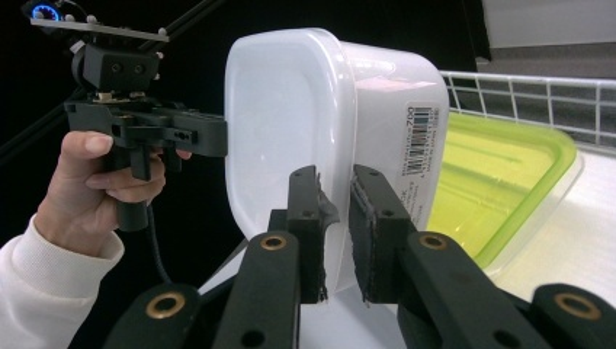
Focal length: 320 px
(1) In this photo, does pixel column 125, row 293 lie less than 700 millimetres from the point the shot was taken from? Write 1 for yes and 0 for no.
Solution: 0
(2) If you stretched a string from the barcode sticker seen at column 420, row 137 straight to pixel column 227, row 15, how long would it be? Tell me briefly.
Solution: About 1096 millimetres, straight-line.
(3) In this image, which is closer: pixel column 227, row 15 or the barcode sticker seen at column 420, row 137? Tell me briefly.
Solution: It looks like the barcode sticker seen at column 420, row 137 is nearer.
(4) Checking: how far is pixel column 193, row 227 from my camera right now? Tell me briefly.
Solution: 1307 millimetres from the camera.
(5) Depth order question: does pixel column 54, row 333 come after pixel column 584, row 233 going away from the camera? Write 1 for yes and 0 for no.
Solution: 1
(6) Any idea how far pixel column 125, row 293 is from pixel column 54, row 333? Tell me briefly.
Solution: approx 1113 millimetres
